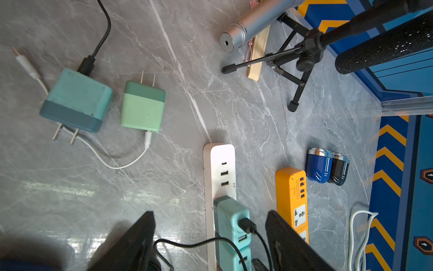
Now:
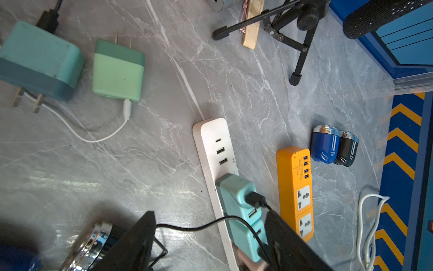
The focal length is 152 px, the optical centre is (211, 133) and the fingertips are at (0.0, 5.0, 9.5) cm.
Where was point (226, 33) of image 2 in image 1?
[234, 69]
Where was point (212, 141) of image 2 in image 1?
[219, 164]
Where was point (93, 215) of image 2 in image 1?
[111, 234]
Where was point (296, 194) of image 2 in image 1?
[293, 212]
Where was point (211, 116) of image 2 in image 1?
[218, 140]
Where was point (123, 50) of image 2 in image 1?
[149, 90]
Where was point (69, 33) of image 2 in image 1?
[101, 72]
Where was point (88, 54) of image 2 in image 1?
[116, 90]
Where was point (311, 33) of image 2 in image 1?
[308, 73]
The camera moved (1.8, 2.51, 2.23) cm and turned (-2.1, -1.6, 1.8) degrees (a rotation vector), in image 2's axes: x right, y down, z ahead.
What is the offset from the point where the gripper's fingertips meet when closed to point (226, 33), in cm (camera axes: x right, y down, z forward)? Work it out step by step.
Match in image 1: (234, 69)
Lens distortion: small
With the camera's turn undone = (234, 69) rotated by (2.1, 1.6, -1.8) degrees = (237, 61)
Shift in y = 61 - 33 = 28 px
Pixels from centre = 61 - 133 = -72 px
Depth = (focal length × move down - pixels from centre × move ahead) / shift = (152 × 2.51 - (-72) × 2.23) / 28 = (381.52 - (-160.56)) / 28 = 542.08 / 28 = 19.4 cm
Right of the camera ≈ 1.8 cm
Down from the camera ≈ -11.9 cm
From the fingertips = (right, down, depth) - fingertips = (1.8, -11.9, 19.4) - (0.0, 5.0, 9.5) = (1.8, -16.9, 9.9) cm
Is that point where the fingertips would close? no
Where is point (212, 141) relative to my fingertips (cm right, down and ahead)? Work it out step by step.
Match in image 1: (219, 164)
Lens distortion: small, but non-square pixels can throw off triangulation
Estimated depth ≈ 18.9 cm
Right of the camera = (x - centre x) × depth / focal length = (212 - 211) × 18.9 / 152 = 0.1 cm
Down from the camera = (y - centre y) × depth / focal length = (141 - 133) × 18.9 / 152 = 1.0 cm
From the fingertips = (right, down, depth) - fingertips = (0.1, 1.0, 18.9) - (0.0, 5.0, 9.5) = (0.1, -4.0, 9.4) cm
Is that point where the fingertips would close? no
